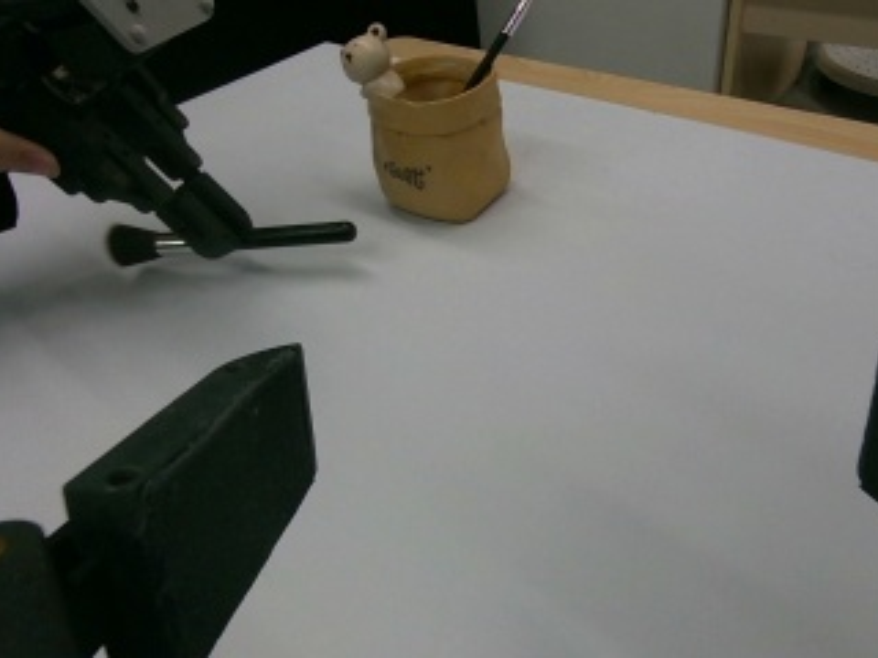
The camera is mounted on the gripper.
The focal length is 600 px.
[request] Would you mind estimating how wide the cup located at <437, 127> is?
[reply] 7.4 cm, roughly.
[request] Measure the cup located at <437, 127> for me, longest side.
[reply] About 10.4 cm.
